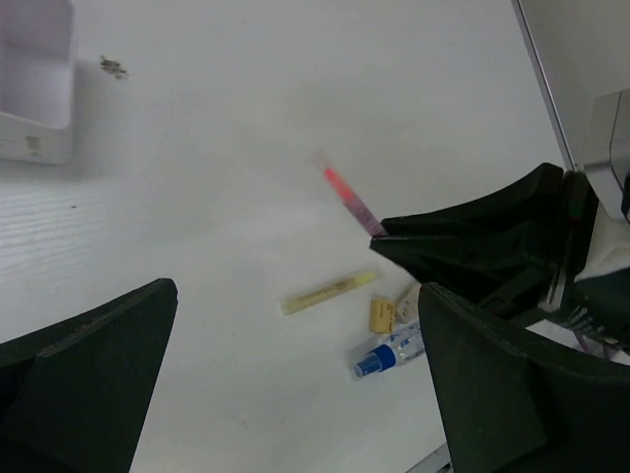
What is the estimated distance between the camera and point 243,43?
15.42 inches

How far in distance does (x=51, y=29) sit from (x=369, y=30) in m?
0.334

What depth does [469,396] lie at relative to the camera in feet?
0.332

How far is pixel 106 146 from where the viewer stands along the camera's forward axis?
1.036ft

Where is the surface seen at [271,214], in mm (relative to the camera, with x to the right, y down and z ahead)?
(-40, -21, 375)

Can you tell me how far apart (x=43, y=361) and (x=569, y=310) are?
0.209m

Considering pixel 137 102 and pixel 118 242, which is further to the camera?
pixel 137 102

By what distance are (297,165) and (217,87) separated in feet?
0.337

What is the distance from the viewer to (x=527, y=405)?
7.4 centimetres

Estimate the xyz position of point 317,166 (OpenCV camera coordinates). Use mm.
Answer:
(2, -71, 409)

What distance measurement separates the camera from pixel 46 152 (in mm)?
270

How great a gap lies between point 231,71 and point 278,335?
0.250 m

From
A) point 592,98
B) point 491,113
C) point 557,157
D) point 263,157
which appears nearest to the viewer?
point 263,157

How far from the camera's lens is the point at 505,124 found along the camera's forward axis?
0.574 metres

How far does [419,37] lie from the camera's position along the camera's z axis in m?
0.518

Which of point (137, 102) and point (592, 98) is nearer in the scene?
point (137, 102)

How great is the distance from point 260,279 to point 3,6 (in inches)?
10.20

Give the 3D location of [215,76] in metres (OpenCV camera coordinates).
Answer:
(-0.093, -0.148, 0.372)

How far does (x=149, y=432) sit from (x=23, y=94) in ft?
0.882

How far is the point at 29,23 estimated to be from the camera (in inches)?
10.60

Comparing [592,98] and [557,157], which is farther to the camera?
[592,98]

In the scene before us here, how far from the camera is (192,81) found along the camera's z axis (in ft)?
1.181

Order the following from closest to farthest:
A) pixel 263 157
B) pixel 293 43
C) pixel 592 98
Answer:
pixel 263 157, pixel 293 43, pixel 592 98
